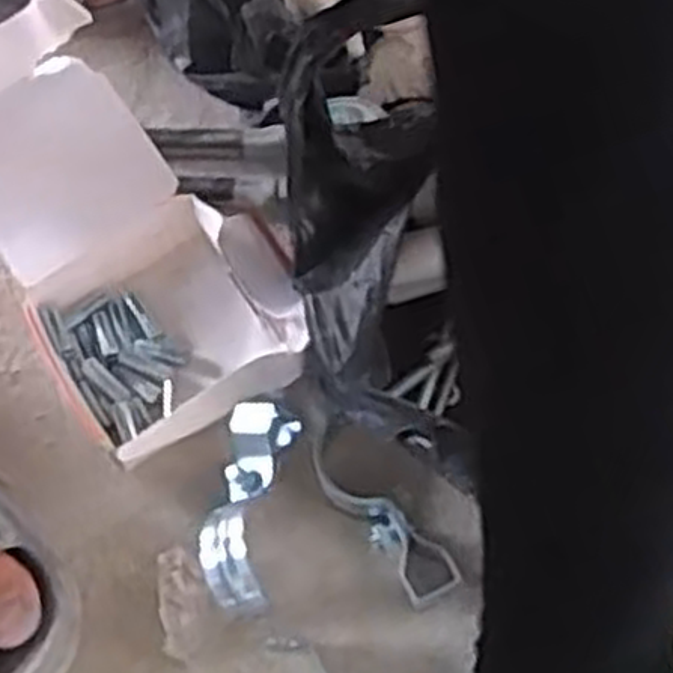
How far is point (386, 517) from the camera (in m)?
0.507
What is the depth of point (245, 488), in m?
0.502
